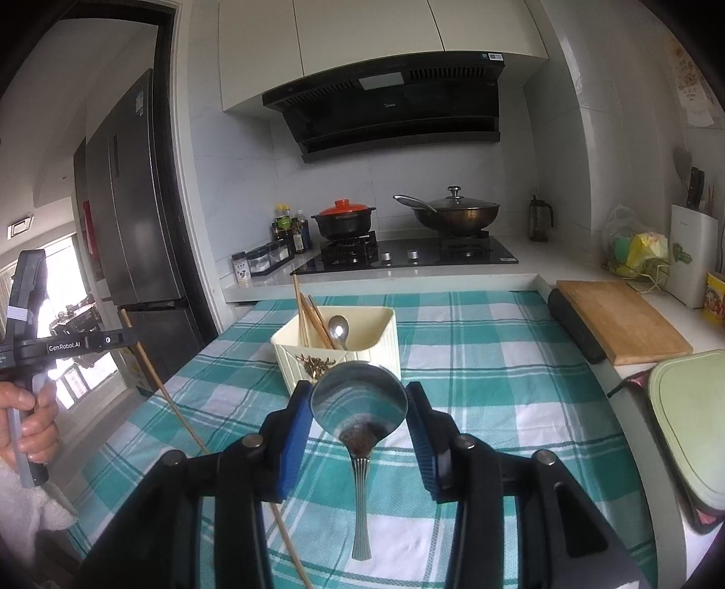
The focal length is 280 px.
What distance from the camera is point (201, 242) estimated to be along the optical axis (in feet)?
2.738

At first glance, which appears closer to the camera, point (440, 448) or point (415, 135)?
point (440, 448)

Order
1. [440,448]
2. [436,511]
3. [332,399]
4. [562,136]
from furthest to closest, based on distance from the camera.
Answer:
[562,136]
[436,511]
[332,399]
[440,448]

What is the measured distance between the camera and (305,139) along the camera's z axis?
1043 mm

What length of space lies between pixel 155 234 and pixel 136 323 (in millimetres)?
642

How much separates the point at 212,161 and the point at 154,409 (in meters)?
0.877

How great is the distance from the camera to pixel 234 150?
0.944 meters

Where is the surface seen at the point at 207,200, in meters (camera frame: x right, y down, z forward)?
(-0.542, -0.408, 0.842)

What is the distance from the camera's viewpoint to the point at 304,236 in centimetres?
130.9

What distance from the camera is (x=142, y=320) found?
1.141m

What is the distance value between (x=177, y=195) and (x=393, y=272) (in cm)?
77.5

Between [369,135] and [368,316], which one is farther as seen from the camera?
[369,135]

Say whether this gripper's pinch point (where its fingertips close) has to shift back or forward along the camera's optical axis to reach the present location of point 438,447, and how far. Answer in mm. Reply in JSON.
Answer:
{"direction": "back", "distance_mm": 58}

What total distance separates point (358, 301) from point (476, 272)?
13.31 inches

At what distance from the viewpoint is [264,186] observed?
3.874 ft

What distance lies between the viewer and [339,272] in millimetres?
884

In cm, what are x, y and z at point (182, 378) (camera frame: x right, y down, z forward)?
(-40.3, 15.1, 53.8)

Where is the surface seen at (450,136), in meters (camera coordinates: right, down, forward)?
(0.386, -0.736, 0.943)

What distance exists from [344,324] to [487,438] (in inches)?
11.14

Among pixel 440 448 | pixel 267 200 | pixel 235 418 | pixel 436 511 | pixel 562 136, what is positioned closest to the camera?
pixel 440 448

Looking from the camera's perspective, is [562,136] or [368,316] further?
[562,136]

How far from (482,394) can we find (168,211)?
3.530ft

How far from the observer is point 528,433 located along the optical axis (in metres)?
0.296

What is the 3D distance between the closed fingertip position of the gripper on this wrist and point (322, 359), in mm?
224

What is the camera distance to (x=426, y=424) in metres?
0.083

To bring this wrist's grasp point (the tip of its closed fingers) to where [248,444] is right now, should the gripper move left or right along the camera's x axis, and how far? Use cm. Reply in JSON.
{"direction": "left", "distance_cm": 3.4}

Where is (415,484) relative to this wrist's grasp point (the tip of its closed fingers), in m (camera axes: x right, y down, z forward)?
(0.066, 0.162, 0.145)
